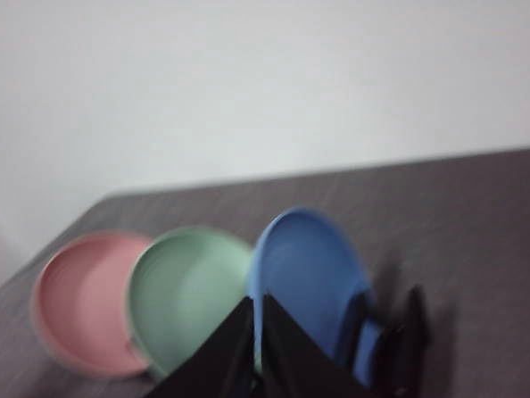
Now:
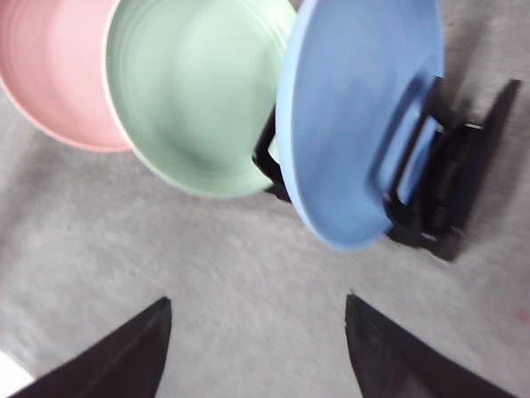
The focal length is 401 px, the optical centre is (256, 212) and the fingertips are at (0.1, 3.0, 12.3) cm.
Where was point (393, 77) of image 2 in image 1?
[333, 299]
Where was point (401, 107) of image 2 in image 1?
[346, 320]
